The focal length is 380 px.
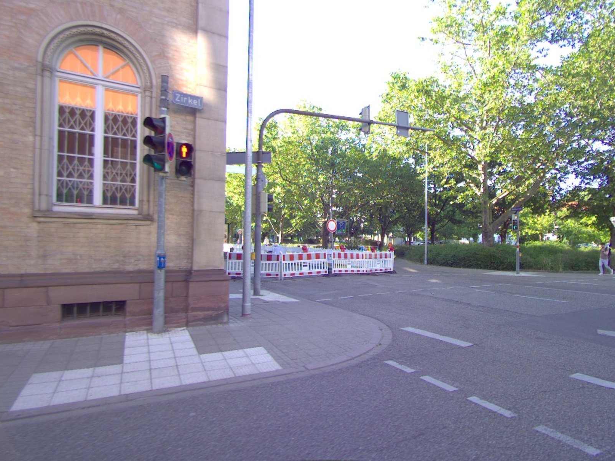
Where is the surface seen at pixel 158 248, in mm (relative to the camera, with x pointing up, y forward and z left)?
(-273, 6218, 2372)

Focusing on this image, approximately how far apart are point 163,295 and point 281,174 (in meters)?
32.8

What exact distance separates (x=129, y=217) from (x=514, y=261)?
65.5ft

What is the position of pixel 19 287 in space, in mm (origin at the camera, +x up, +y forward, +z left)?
(-764, 5554, 4017)

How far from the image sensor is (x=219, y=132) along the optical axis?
6.89 metres

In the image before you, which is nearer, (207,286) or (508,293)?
(207,286)

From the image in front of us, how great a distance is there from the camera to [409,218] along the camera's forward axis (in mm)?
50118

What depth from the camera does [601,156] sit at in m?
27.2

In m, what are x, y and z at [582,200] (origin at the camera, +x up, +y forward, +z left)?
(2.21, 27.42, -20.89)

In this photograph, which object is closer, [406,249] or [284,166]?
[406,249]

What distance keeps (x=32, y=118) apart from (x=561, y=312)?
33.2ft

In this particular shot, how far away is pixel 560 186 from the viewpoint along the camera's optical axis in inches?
1146

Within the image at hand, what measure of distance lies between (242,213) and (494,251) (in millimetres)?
19004

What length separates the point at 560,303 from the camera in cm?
869

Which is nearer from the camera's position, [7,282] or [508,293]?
[7,282]

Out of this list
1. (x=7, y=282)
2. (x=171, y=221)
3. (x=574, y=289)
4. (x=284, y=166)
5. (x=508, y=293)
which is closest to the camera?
(x=7, y=282)

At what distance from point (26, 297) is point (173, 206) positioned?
7.73ft

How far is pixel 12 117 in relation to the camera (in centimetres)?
557

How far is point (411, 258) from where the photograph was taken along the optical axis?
97.4ft

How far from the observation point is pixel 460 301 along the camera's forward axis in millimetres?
9127

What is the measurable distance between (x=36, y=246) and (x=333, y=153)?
2913 centimetres

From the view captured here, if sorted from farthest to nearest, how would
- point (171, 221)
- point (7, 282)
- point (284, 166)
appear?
point (284, 166), point (171, 221), point (7, 282)

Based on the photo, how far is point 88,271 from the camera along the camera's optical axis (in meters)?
6.02
